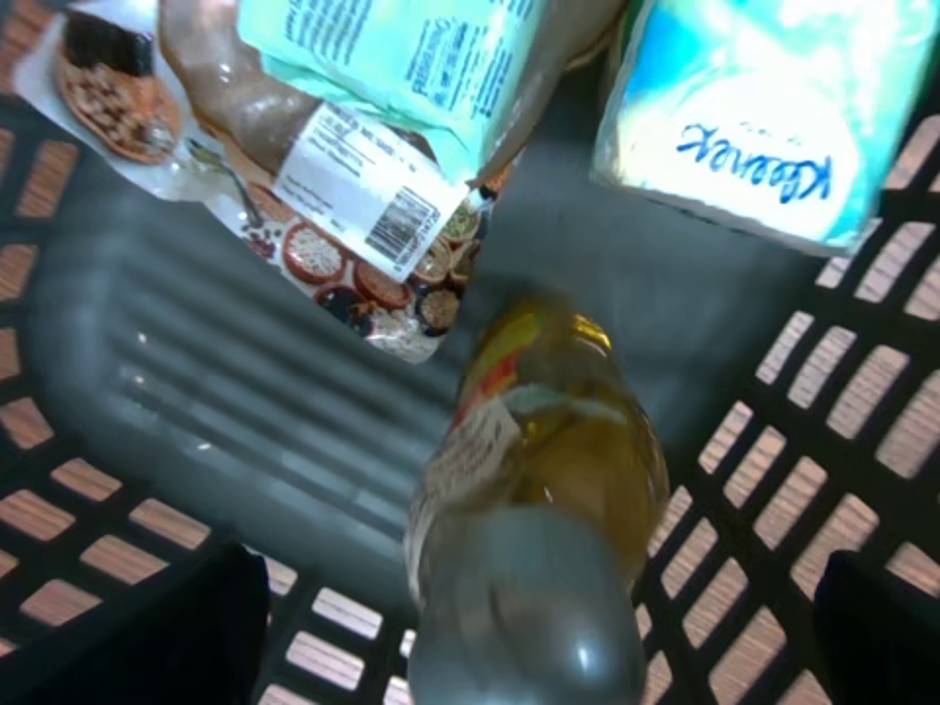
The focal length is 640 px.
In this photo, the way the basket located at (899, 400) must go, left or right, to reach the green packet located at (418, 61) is left.
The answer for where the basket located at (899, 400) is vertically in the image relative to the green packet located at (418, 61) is down.
